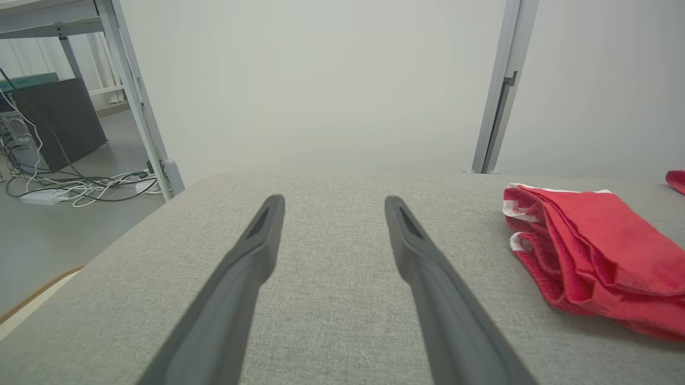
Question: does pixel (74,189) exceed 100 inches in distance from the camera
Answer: No

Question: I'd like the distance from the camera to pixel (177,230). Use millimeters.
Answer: Approximately 341 millimeters

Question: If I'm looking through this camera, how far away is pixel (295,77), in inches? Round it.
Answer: Approximately 28 inches

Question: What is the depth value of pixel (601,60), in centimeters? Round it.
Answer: Approximately 58 centimeters

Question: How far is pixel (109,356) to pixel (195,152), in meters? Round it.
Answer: Approximately 0.79 meters

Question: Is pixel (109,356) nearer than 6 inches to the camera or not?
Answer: No

